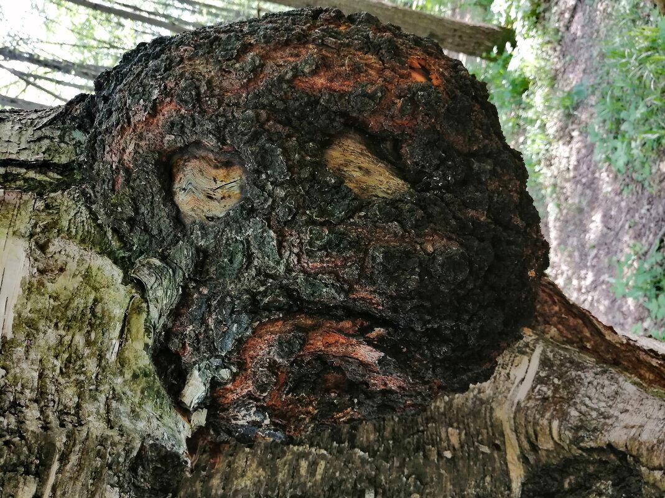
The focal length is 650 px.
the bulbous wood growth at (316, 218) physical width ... 34 centimetres
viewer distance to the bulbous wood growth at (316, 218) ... 43 centimetres
